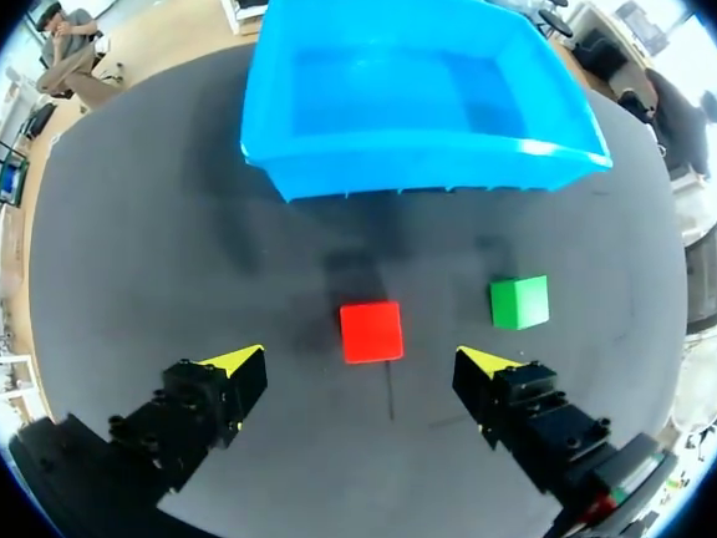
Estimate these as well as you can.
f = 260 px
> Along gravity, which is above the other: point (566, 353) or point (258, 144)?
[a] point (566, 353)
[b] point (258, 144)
[b]
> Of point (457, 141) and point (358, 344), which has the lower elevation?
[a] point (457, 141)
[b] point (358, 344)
[b]
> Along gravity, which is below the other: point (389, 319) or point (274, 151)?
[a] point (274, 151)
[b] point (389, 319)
[b]
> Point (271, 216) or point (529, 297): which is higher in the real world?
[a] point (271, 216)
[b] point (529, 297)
[b]
